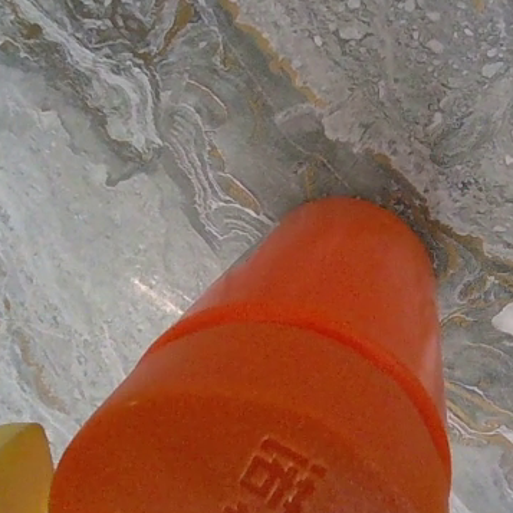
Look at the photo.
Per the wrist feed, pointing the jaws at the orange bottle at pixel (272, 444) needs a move up.
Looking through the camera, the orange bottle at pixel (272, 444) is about six centimetres away.
